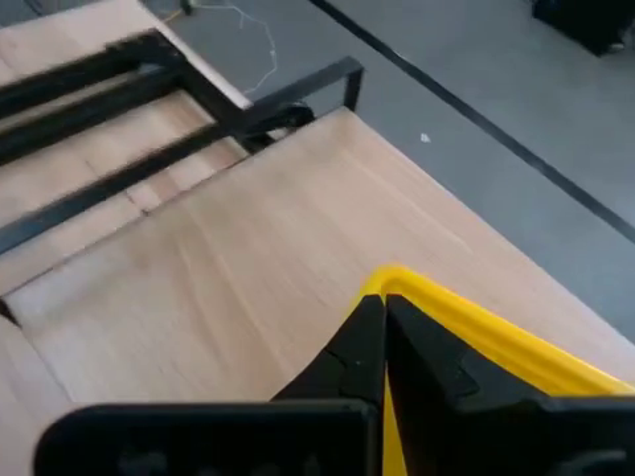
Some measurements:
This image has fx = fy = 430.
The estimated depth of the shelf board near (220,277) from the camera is 18.8 centimetres.
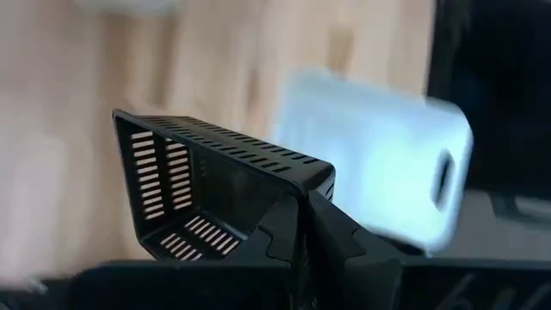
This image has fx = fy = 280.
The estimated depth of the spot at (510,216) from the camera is 93.8 centimetres.
